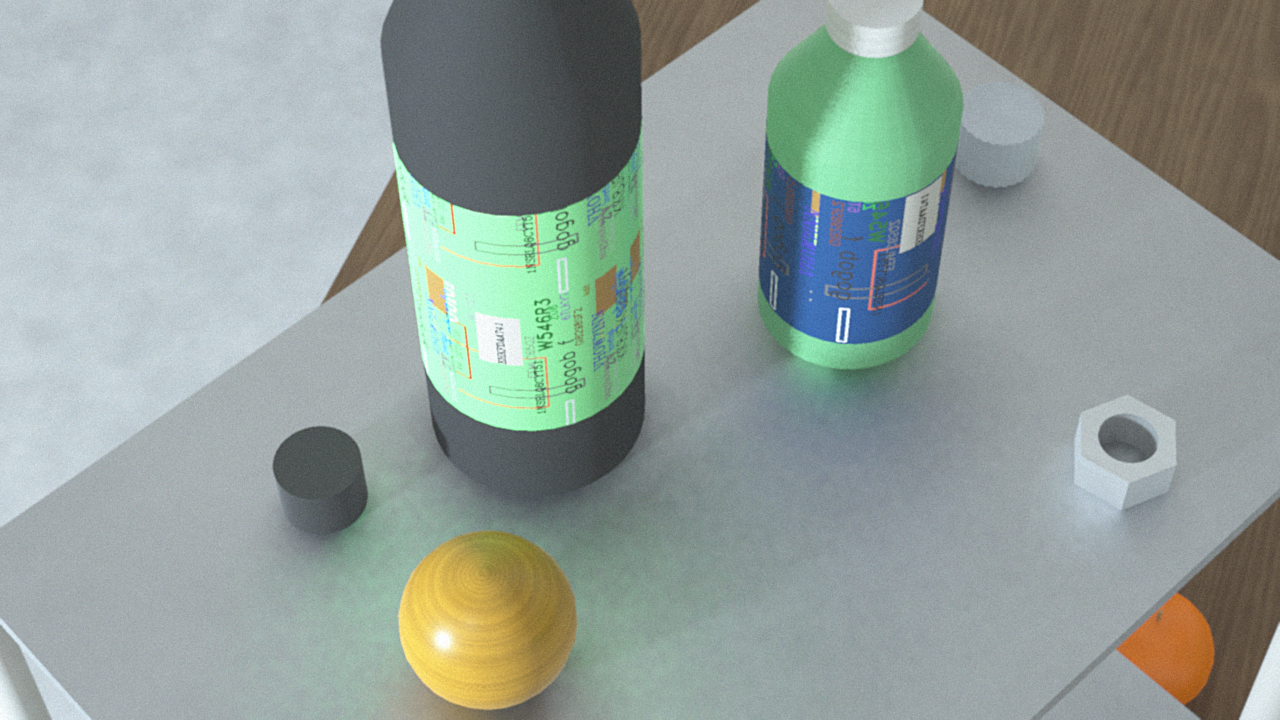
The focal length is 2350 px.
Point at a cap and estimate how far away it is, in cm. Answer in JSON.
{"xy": [999, 134], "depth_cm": 87.8}
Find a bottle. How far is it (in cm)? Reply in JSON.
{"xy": [857, 185], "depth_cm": 76.4}
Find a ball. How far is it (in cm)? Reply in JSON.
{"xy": [488, 620], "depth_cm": 72.3}
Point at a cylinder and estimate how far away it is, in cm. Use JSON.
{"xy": [320, 480], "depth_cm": 79.1}
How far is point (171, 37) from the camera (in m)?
2.709
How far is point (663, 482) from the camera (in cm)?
81.6
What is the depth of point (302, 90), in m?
2.658
